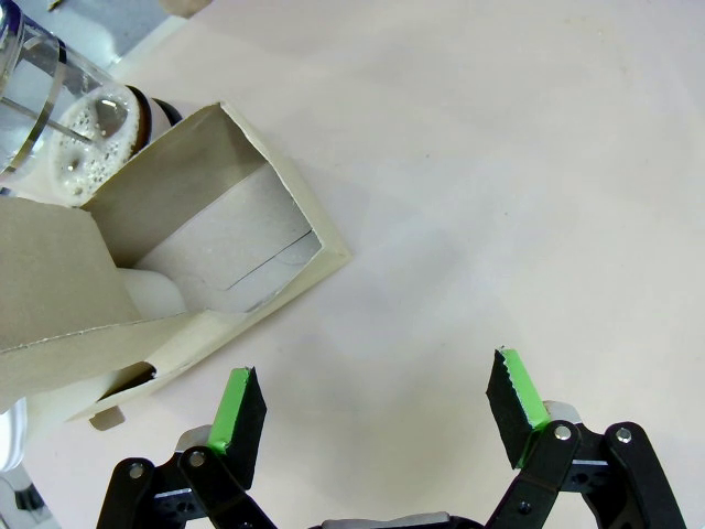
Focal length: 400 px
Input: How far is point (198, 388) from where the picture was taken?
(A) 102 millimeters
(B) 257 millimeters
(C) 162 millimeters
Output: (B) 257 millimeters
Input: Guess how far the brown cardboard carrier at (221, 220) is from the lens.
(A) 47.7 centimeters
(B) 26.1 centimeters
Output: (B) 26.1 centimeters
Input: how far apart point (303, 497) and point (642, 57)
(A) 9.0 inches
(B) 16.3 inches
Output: (B) 16.3 inches
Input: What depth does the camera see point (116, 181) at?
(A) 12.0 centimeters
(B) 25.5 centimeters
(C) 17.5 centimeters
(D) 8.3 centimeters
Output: (C) 17.5 centimeters
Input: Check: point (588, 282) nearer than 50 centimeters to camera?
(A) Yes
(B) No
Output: (A) Yes
